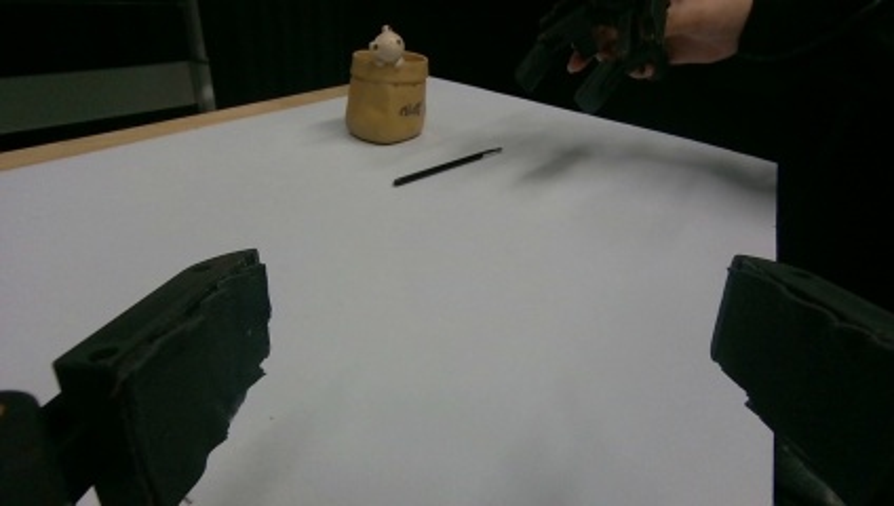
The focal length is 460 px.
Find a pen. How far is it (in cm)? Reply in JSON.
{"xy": [486, 152], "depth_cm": 46.4}
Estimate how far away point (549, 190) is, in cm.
40.8
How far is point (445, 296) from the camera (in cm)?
26.5
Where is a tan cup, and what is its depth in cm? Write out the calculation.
Pixel: (386, 89)
Edges: (349, 95), (425, 99)
Apparent size = √((425 − 349)² + (99 − 95)²) = 76 px
Actual size ≈ 7.5 cm
Distance from the camera = focal length × actual size / apparent size = 460 × 7.5 / 76 = 45.4 cm
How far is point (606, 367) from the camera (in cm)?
22.9
